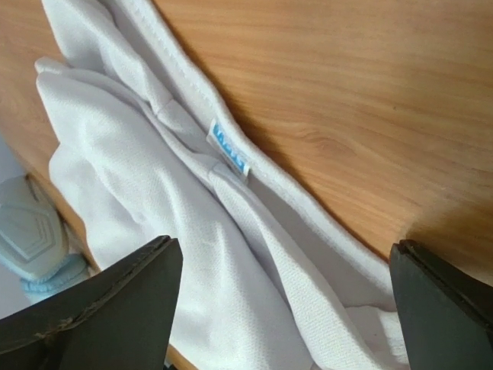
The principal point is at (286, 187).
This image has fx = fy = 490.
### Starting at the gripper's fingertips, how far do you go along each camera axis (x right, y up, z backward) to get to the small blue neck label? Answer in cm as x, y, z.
-2.5, 3.6, -3.5

